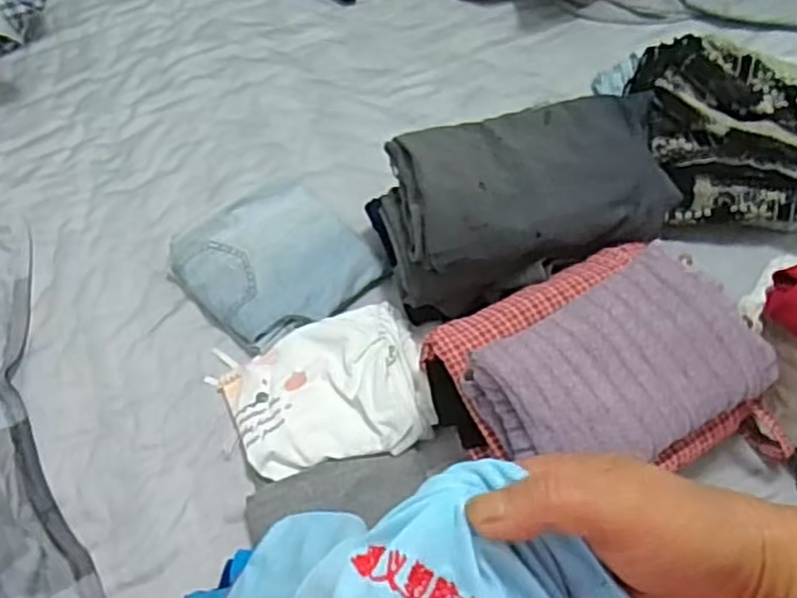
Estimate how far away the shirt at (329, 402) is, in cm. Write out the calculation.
Endpoints: (228, 410), (421, 346)
Physical size ≈ 20.5 cm
Size in the image = √((421 − 228)² + (410 − 346)²) = 203 px
Focal length ≈ 760 px
Distance = focal length × physical size / size in the image = 760 × 20.5 / 203 = 76.7 cm
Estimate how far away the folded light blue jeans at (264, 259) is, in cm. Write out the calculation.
Endpoints: (202, 312), (351, 227)
Physical size ≈ 19.4 cm
Size in the image = √((351 − 202)² + (312 − 227)²) = 172 px
Distance = focal length × physical size / size in the image = 760 × 19.4 / 172 = 85.7 cm
